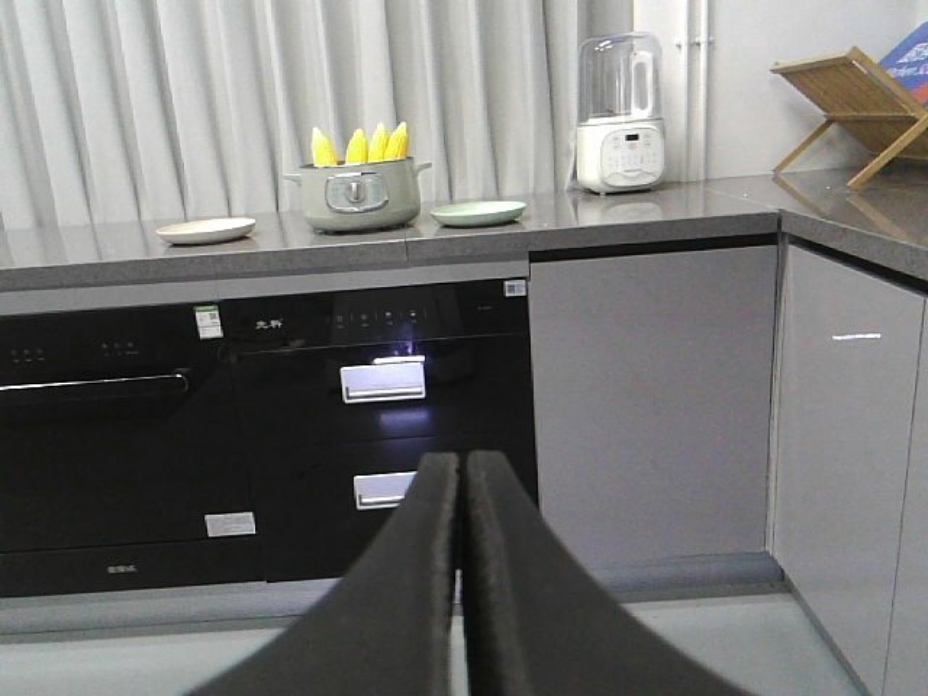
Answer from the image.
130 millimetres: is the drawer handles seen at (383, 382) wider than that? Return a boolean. False
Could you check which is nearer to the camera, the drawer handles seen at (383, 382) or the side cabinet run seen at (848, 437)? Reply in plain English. Of the drawer handles seen at (383, 382) and the side cabinet run seen at (848, 437), nearest the camera position is the side cabinet run.
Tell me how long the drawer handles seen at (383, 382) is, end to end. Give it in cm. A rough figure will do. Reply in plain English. Physically, the drawer handles seen at (383, 382) is about 16 centimetres in length.
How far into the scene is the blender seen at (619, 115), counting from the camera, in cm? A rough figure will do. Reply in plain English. The distance from the camera to the blender seen at (619, 115) is 174 centimetres.
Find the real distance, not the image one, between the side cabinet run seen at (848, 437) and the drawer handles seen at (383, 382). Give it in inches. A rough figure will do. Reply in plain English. From the side cabinet run seen at (848, 437) to the drawer handles seen at (383, 382) it is 32 inches.
